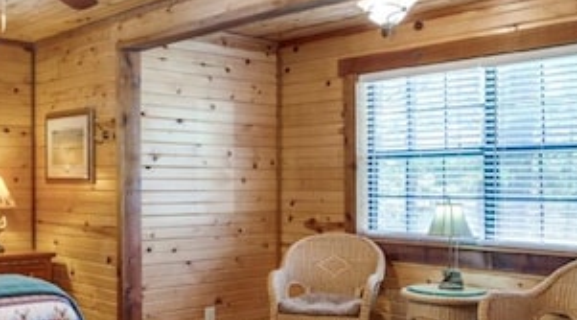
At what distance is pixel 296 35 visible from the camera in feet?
18.7

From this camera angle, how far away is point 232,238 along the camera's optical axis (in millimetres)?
5537

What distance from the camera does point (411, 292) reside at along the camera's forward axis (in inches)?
177

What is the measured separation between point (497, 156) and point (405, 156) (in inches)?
25.9

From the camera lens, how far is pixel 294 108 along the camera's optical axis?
5.87m

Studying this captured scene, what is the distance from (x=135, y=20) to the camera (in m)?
4.73

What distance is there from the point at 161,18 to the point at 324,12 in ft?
3.67

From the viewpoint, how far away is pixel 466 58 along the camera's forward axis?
491 centimetres

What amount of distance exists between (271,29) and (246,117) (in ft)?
2.34

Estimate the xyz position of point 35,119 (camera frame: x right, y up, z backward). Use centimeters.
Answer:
(-205, 33, -558)

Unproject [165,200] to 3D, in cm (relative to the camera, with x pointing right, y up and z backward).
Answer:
(-87, -29, -502)

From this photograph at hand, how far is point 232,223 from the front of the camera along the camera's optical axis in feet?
18.2

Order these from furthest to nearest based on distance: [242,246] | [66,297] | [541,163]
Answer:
[242,246], [541,163], [66,297]

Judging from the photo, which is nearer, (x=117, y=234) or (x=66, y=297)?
(x=66, y=297)

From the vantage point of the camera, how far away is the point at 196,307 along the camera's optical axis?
5.22 m

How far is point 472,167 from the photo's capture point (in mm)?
4985

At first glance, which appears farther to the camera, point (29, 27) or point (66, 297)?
point (29, 27)

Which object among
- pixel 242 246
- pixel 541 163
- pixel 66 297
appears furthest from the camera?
pixel 242 246

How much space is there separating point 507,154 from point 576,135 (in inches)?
16.5

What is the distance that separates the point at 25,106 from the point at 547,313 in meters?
3.97

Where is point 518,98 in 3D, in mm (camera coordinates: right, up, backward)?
(1394, 375, -4780)

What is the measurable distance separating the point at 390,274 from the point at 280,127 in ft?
4.93
